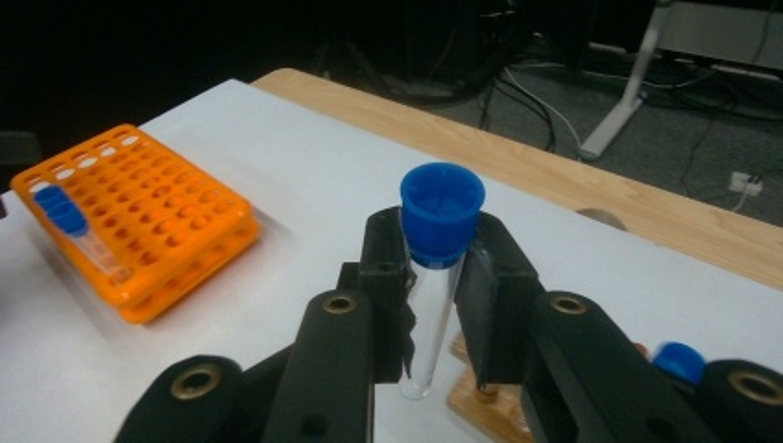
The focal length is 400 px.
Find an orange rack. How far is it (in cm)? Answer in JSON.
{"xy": [174, 226], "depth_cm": 32.5}
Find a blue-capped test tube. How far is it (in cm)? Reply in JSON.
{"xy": [61, 209], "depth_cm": 24.8}
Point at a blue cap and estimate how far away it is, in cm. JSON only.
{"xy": [442, 189], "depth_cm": 7.6}
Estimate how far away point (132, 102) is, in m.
1.07
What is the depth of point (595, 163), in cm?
135.7
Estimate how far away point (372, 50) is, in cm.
162.1
